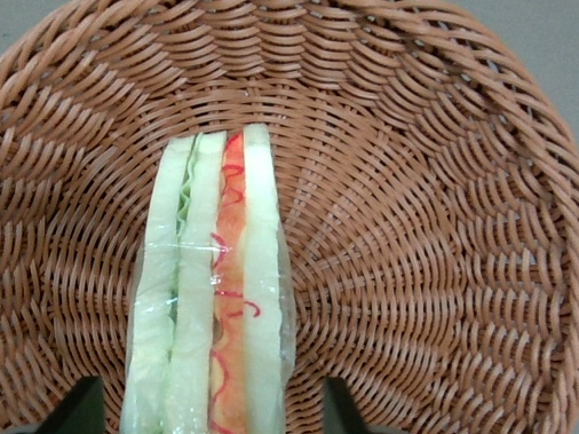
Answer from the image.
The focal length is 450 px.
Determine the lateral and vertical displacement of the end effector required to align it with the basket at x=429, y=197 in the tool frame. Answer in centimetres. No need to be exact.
10 cm right and 7 cm up.
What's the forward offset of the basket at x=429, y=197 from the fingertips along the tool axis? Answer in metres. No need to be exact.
0.07 m.
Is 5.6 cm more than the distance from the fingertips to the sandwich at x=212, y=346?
Yes.
